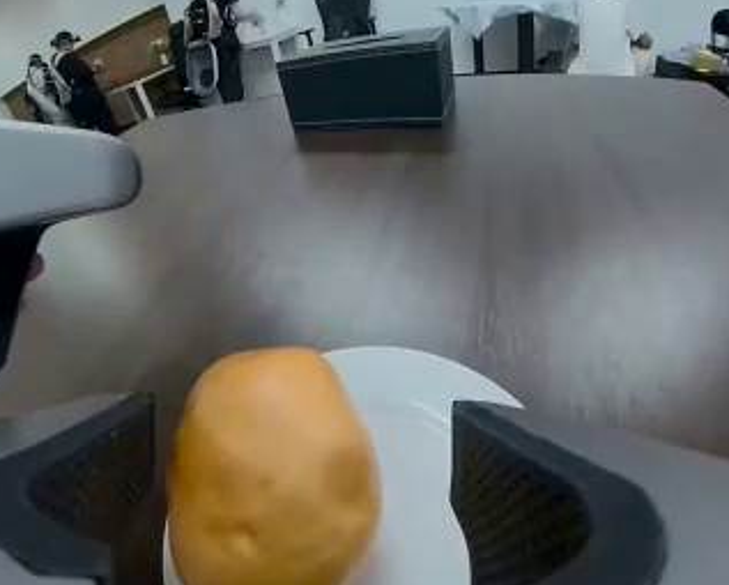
Q: What is the depth value of the spot at x=346, y=162? Give it in millimeters.
A: ~368mm
Q: Using depth, how far is the spot at x=323, y=307 from the black tissue box at x=371, y=79? Give it in millimeters.
A: ~307mm
Q: Measure the straight-line distance from the spot at x=346, y=162 to the spot at x=373, y=289. Give it in millimeters.
A: ~197mm
Q: How far is the black tissue box at x=371, y=79 from me, looking through this camera? Give it in millimeters.
A: ~377mm
Q: How far is the spot at x=256, y=178 from where the picture was taken? Give it in millimeters.
A: ~376mm
